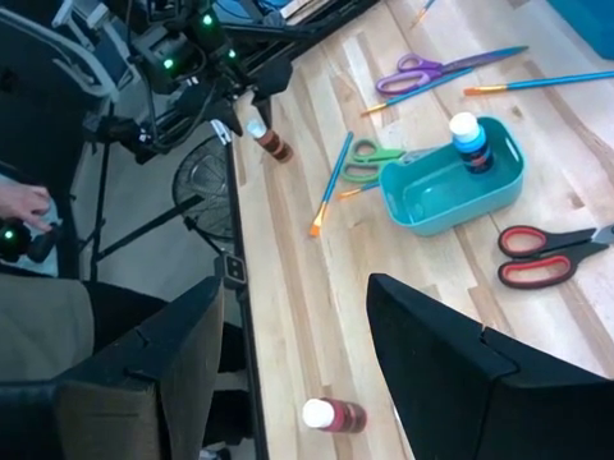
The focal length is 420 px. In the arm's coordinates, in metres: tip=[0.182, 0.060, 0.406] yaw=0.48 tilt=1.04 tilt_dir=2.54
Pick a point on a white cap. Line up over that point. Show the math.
White cap: at (319, 409)
Where the gripper would land: (544, 412)
Error right in the picture ≈ -0.187 m
Error up in the picture ≈ 0.006 m
Picture right, in the arm's axes = (cos(yaw), sin(yaw)) = (cos(0.48), sin(0.48)) = (0.887, 0.462)
Picture up, in the arm's axes = (-sin(yaw), cos(yaw)) = (-0.462, 0.887)
Move = error right × picture right + error up × picture up = -0.187 × (0.887, 0.462) + 0.006 × (-0.462, 0.887) = (-0.169, -0.081) m
Target = tip + move = (0.182, 0.060) + (-0.169, -0.081) = (0.013, -0.021) m
Length of the move = √((-0.169)² + (-0.081)²) = 0.187 m
Lined up to begin with (within 0.02 m)? 0.187 ≥ 0.02, so no
